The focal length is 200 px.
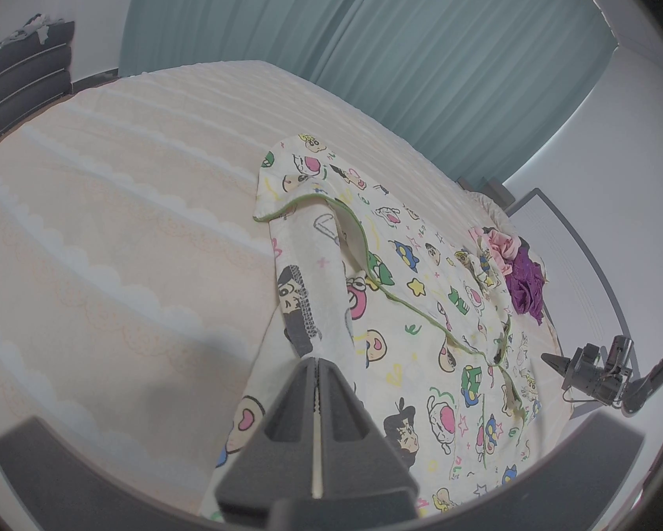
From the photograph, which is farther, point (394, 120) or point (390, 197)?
point (394, 120)

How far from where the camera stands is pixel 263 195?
0.577 feet

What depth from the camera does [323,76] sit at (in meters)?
0.971

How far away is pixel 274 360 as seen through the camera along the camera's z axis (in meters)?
0.103

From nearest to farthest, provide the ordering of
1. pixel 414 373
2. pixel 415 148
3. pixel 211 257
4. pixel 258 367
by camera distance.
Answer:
pixel 258 367, pixel 211 257, pixel 414 373, pixel 415 148

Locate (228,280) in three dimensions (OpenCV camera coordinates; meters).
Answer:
(-0.068, 0.011, 0.126)

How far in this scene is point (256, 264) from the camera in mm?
143

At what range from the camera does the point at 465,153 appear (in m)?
1.313

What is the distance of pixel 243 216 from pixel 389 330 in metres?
0.156

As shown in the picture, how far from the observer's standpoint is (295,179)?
196 millimetres

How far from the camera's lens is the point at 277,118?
0.312 meters

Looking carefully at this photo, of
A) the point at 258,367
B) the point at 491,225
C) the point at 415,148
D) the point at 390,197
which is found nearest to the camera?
the point at 258,367

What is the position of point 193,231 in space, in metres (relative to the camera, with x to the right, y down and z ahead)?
(-0.101, -0.025, 0.128)

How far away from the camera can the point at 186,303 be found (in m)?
0.103

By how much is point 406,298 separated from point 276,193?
0.528 feet

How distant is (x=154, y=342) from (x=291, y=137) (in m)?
0.295

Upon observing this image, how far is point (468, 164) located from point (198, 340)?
200.7 cm

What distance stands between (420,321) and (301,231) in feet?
0.466

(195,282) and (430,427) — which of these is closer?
(195,282)

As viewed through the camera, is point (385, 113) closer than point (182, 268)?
No

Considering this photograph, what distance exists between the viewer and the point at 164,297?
97 millimetres

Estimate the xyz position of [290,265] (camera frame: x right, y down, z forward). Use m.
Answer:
(-0.029, 0.000, 0.139)

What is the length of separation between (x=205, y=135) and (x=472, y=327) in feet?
1.427
